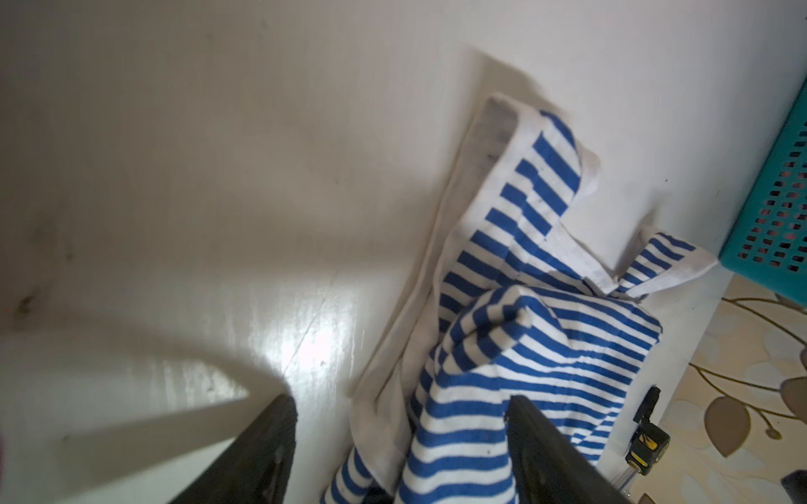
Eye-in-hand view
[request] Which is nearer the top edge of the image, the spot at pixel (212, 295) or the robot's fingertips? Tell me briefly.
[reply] The spot at pixel (212, 295) is nearer the top of the image than the robot's fingertips.
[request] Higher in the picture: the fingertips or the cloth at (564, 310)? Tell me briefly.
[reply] In the picture, the cloth at (564, 310) appears higher than the fingertips.
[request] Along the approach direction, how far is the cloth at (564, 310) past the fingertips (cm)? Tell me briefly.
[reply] It's 5.7 cm.
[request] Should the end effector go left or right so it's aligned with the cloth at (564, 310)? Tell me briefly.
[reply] The cloth at (564, 310)? right.
